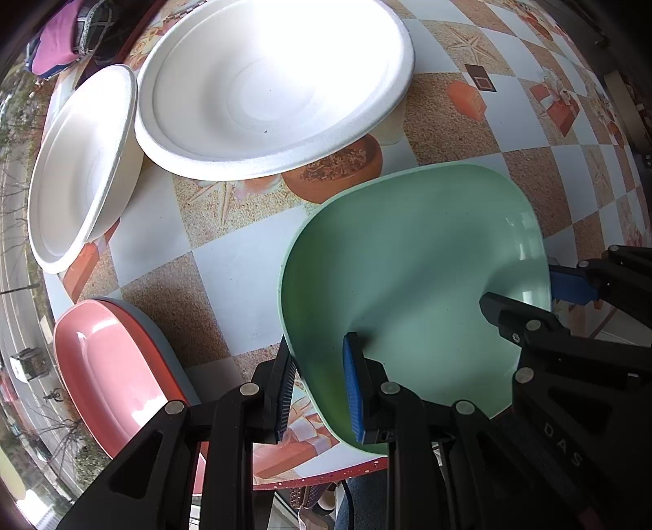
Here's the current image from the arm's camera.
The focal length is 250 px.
1. the depth at the spot at (217, 211)? Report lengths in centimeters. Answer in a sentence.
The depth is 12.9cm.
2. the depth at the spot at (349, 313)? Report lengths in centimeters. Answer in a sentence.
The depth is 12.5cm.
3. the depth at the spot at (154, 377)? Report lengths in centimeters. Answer in a sentence.
The depth is 9.7cm.
4. the depth at the spot at (399, 193)? Report lengths in centimeters. Answer in a sentence.
The depth is 10.6cm.
